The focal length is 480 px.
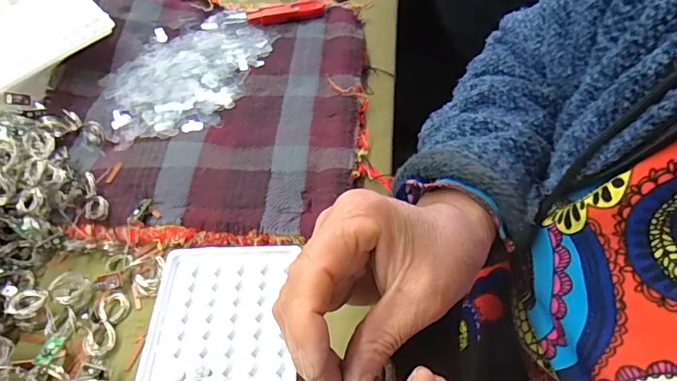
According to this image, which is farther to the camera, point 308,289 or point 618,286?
point 618,286

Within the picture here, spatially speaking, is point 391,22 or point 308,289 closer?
point 308,289

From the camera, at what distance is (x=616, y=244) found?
0.24 m

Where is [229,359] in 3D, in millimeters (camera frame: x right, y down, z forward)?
(-66, 101, 278)

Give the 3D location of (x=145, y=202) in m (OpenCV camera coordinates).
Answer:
(-0.144, 0.009, 0.347)

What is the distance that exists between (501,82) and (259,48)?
25.7 cm

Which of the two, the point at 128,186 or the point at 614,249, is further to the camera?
the point at 128,186

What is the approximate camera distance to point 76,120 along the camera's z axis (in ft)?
1.33

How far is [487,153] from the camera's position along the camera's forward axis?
28.4 cm

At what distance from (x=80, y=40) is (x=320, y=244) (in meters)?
0.37

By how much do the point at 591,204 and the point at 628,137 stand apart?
0.128ft

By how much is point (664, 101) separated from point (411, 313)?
136 millimetres

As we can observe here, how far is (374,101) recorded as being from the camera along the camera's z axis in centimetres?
45.3

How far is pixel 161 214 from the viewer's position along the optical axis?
34.9 cm

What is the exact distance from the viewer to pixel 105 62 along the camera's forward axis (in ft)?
1.51

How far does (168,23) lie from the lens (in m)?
0.50

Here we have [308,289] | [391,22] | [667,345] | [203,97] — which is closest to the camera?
[308,289]

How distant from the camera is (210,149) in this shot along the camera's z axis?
0.40 m

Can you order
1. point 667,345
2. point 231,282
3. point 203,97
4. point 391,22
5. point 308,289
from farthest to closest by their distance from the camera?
1. point 391,22
2. point 203,97
3. point 231,282
4. point 667,345
5. point 308,289

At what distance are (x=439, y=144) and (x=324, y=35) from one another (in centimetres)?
24.3

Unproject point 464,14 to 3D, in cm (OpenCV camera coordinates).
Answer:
(20.6, -29.0, 81.8)

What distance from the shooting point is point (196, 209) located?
13.94 inches

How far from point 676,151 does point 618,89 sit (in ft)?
0.12
